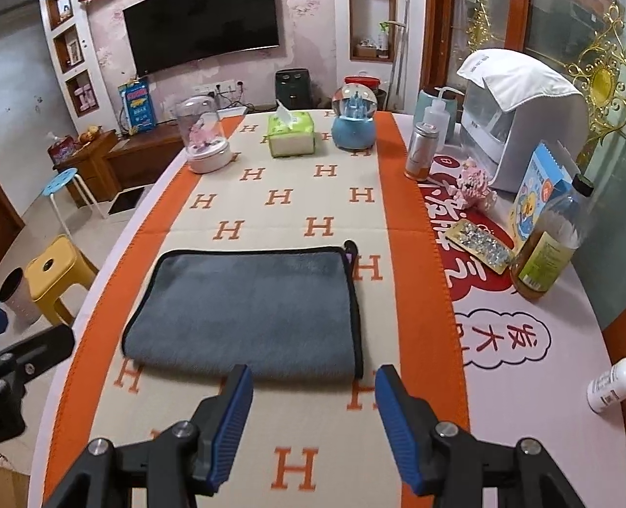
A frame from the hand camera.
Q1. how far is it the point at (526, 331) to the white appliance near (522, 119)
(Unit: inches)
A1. around 14.9 inches

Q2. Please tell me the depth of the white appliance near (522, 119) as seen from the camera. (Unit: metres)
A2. around 0.410 metres

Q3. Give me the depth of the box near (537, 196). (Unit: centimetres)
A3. around 36.7 centimetres

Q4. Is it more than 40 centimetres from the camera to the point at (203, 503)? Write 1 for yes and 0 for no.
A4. 0

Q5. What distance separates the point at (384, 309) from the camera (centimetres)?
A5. around 36.8 centimetres

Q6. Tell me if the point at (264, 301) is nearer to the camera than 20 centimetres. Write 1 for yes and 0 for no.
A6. 0

